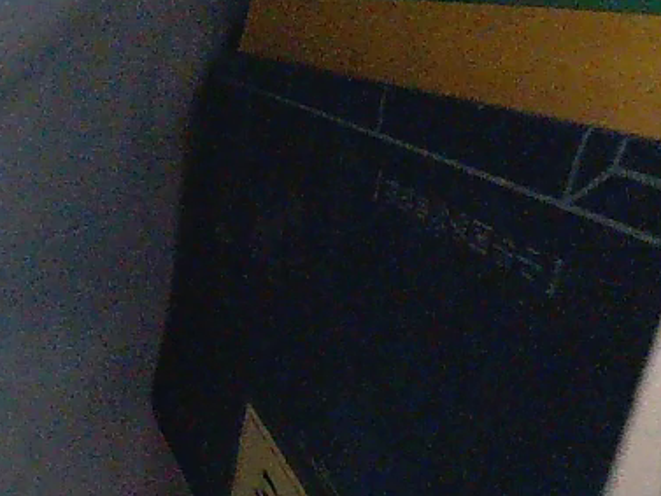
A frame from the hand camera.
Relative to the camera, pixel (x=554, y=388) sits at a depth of 0.092 m.
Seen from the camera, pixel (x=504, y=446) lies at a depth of 0.097 m.
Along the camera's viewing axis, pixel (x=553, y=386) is 0.092 m out.
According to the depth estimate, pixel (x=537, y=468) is 0.093 m from the camera.
